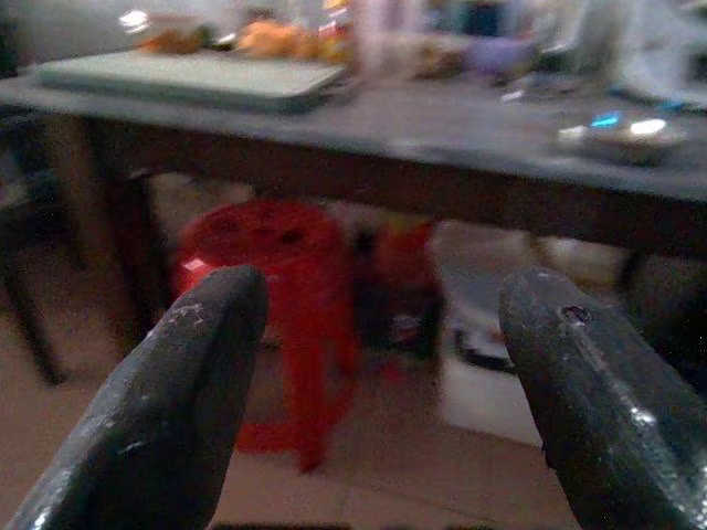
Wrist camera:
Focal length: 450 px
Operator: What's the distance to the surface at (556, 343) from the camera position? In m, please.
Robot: About 0.074 meters
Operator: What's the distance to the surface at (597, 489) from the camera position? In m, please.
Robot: About 0.063 meters
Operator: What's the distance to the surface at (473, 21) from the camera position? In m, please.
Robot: About 0.894 meters
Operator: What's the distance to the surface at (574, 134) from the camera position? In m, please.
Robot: About 0.460 meters
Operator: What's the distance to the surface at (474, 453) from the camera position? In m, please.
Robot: About 0.910 meters
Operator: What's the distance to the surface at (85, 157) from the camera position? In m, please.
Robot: About 0.549 meters
